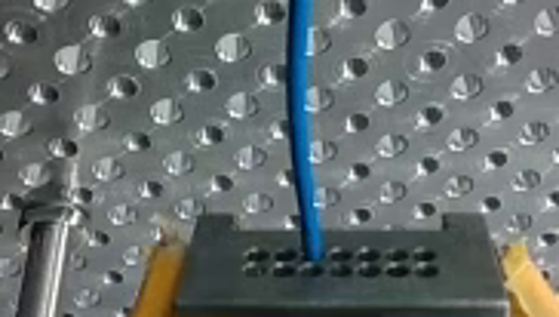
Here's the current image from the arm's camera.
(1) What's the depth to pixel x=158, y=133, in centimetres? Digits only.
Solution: 25.5
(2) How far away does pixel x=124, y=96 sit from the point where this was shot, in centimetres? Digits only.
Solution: 24.5
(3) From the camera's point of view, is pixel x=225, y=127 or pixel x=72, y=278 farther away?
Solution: pixel x=72, y=278
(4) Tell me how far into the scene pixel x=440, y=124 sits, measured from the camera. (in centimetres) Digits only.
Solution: 25.6
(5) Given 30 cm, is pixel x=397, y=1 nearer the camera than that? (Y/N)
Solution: Y.
